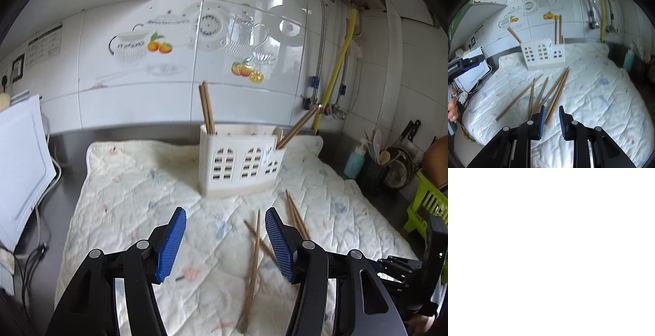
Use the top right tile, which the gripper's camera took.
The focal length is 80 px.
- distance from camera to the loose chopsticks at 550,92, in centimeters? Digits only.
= 23.4
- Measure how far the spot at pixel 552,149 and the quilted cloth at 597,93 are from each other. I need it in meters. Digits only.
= 0.189
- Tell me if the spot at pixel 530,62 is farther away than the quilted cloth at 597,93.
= yes
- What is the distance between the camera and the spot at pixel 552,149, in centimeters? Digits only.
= 11.8
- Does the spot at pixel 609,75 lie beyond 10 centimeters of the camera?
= yes
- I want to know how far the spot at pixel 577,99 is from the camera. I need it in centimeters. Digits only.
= 20.4
